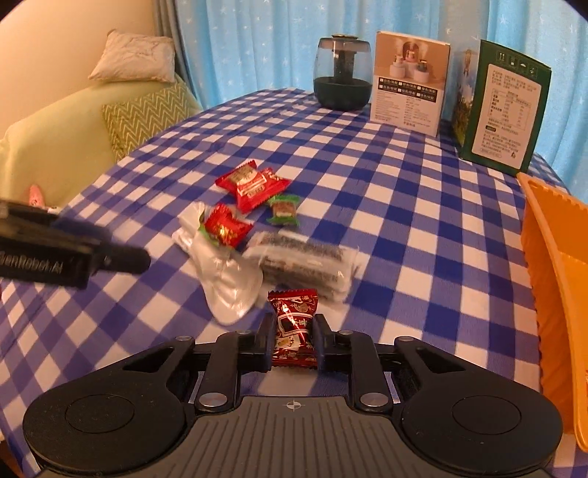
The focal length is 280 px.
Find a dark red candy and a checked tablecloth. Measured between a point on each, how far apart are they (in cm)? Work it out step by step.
Dark red candy: at (294, 327), depth: about 13.7 cm
Checked tablecloth: at (404, 206), depth: about 27.0 cm
Offset across the image: about 14.6 cm
Depth offset = 27.0 - 13.7 = 13.3 cm
Distance = sqrt(offset across the image^2 + depth offset^2) = sqrt(14.6^2 + 13.3^2) = 19.7 cm
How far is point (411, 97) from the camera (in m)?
0.401
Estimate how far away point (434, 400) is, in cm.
5.2
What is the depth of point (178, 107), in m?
1.048
